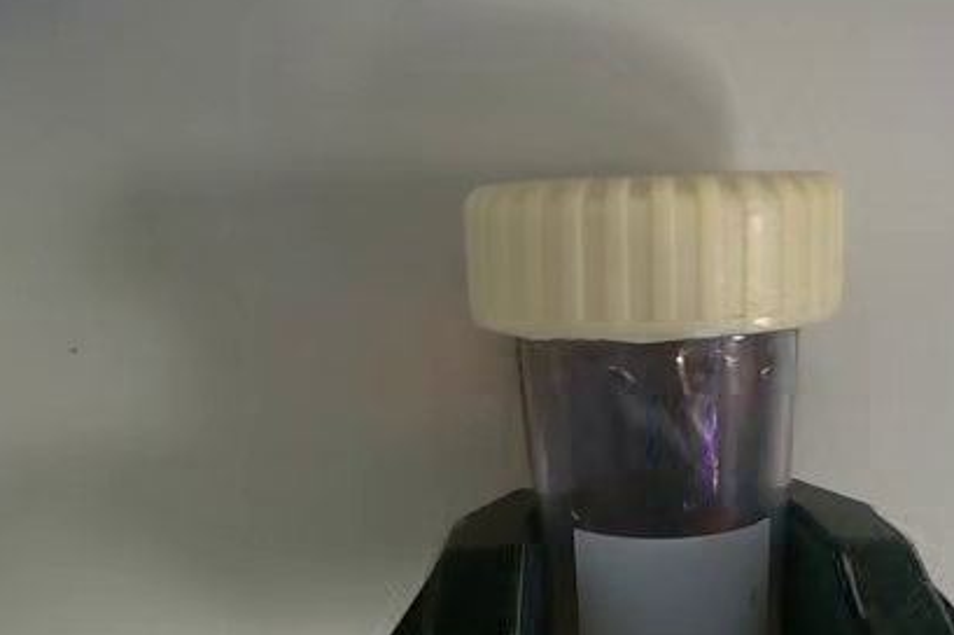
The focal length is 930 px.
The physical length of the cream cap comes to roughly 0.032 metres.
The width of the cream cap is 0.013 metres.
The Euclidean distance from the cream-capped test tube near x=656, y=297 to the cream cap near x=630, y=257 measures 0.004 metres.
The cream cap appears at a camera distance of 0.073 metres.
